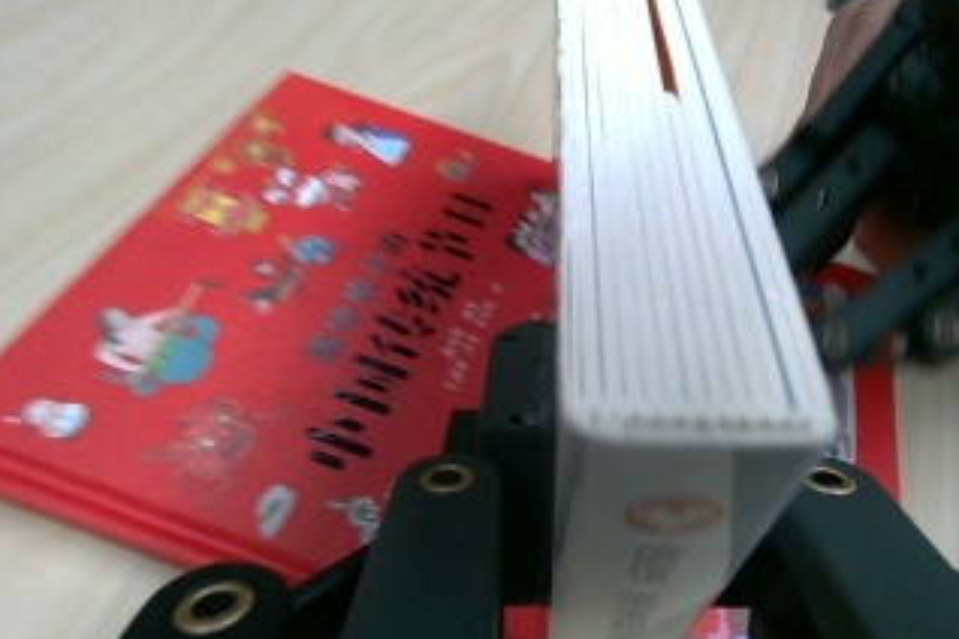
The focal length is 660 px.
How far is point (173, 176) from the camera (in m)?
0.228
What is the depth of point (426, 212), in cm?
22.5
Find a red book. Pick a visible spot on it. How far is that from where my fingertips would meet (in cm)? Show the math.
Where the fingertips would meet: pixel (595, 375), depth ≈ 11.4 cm
Red book: pixel (278, 333), depth ≈ 18.7 cm
Ahead = object depth - fingertip depth = 18.7 - 11.4 = 7.3 cm
Right of the fingertips ≈ -8.4 cm
Down from the fingertips ≈ -0.7 cm
Total distance = √(ahead² + right² + down²) = √(7.3² + (-8.4)² + (-0.7)²) = 11.2 cm
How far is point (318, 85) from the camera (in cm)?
25.4
